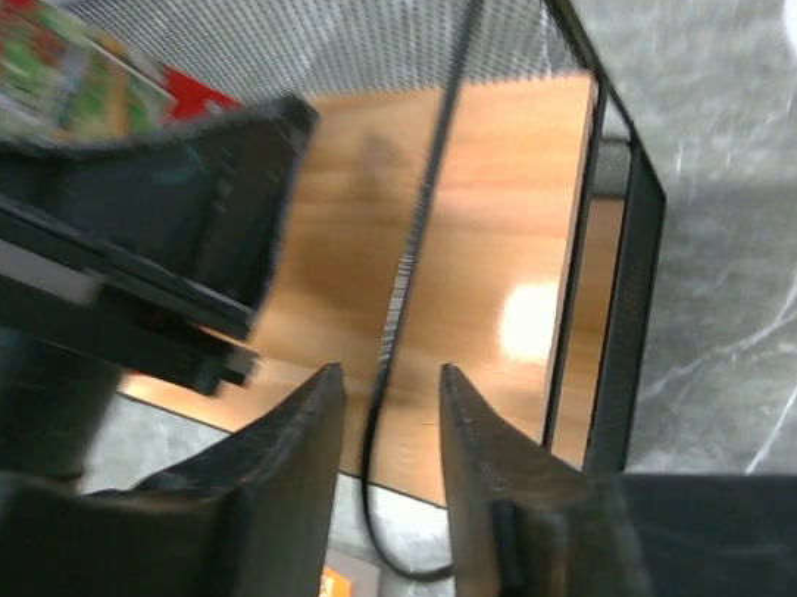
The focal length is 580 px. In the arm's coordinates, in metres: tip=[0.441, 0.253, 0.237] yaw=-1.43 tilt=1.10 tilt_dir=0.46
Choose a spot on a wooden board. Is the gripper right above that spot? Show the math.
Wooden board: at (481, 315)
Going straight down, the gripper lands at: (596, 384)
Offset right in the image ~ 0.000 m
Offset up in the image ~ 0.022 m
Image right, in the arm's axes = (cos(yaw), sin(yaw)) = (cos(-1.43), sin(-1.43)) = (0.140, -0.990)
Image up, in the arm's axes = (-sin(yaw), cos(yaw)) = (0.990, 0.140)
Move = offset right * image right + offset up * image up = 0.000 * (0.140, -0.990) + 0.022 * (0.990, 0.140) = (0.022, 0.003) m
Target = tip + move = (0.441, 0.253) + (0.022, 0.003) = (0.463, 0.256) m
Distance to move = sqrt(0.022**2 + 0.003**2) = 0.022 m
Lined up (within 0.02 m)? 0.022 >= 0.02, so no
